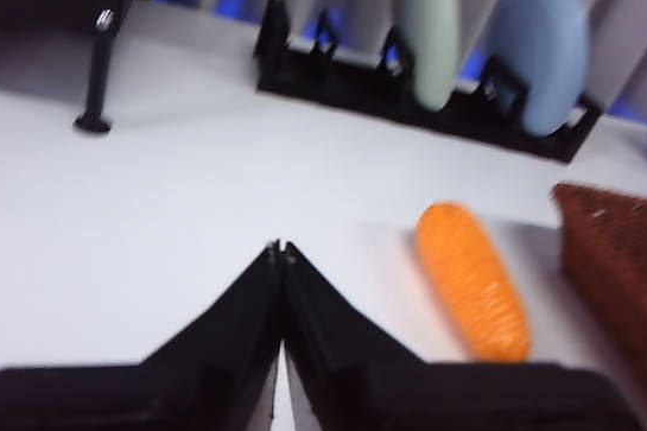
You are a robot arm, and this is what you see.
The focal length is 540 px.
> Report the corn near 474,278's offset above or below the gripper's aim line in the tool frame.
down 12.6 cm
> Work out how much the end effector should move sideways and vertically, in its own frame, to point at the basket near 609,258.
right 23.3 cm, then down 13.3 cm
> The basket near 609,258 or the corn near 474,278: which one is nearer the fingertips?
corn
